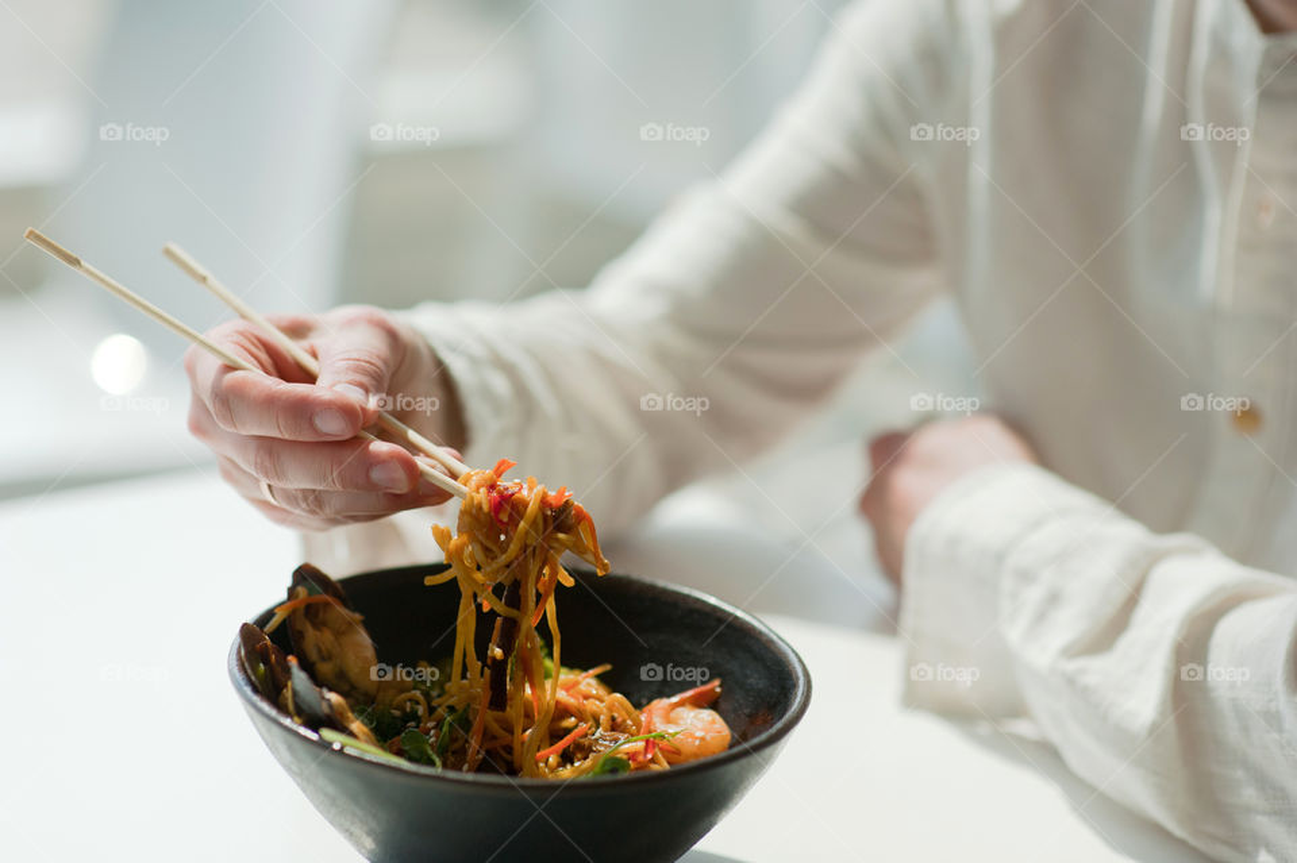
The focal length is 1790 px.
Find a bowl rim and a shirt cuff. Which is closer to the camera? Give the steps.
Bowl rim: pixel (554, 785), depth ≈ 55.1 cm
Shirt cuff: pixel (972, 586), depth ≈ 79.4 cm
Depths: 55.1 < 79.4
Closer to the camera: bowl rim
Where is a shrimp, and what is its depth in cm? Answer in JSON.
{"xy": [688, 724], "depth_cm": 66.6}
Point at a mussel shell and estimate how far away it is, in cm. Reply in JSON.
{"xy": [262, 661], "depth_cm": 61.4}
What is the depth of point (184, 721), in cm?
75.2
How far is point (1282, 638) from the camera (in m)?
0.67
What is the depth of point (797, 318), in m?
1.03
